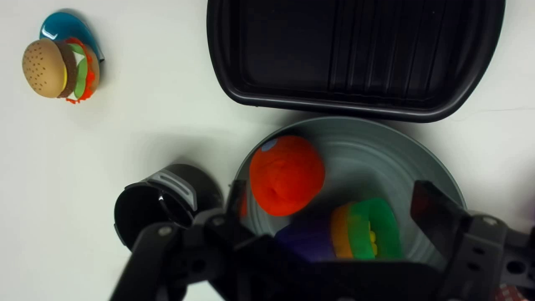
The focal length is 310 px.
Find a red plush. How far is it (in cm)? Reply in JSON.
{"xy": [287, 175], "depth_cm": 28.5}
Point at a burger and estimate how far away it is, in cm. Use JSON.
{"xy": [63, 69], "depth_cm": 35.9}
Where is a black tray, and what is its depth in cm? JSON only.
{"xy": [355, 54], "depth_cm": 30.1}
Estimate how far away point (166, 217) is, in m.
0.435
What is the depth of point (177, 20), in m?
0.358
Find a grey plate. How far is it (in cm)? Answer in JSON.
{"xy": [371, 162], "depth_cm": 32.9}
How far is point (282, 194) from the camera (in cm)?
28.8
